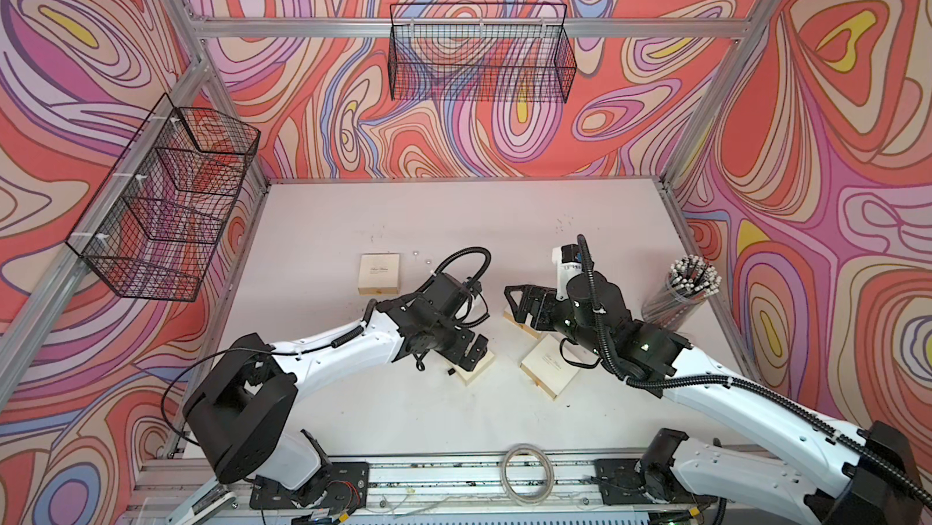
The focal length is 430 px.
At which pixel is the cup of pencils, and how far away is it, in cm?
(687, 282), 80.6 cm
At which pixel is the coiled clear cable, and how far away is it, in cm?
(542, 454), 76.2 cm
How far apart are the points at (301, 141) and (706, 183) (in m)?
1.071
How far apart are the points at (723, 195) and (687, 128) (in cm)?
21.1
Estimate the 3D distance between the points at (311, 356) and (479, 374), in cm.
47.0
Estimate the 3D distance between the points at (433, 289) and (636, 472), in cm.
49.6
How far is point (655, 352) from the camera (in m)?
0.550
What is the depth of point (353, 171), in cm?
123.5
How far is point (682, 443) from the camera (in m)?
0.653
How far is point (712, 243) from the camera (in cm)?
108.2
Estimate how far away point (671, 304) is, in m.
0.869
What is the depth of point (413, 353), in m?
0.624
